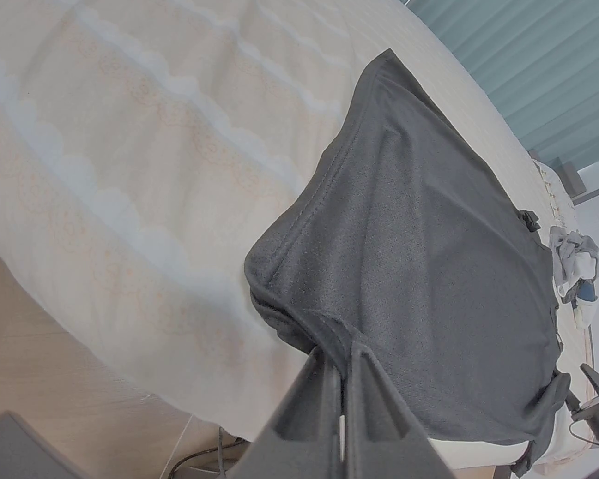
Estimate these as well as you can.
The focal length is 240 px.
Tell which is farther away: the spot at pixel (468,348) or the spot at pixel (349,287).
the spot at pixel (468,348)
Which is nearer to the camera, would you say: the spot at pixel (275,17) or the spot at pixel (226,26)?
the spot at pixel (226,26)
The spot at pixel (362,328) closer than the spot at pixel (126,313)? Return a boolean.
false
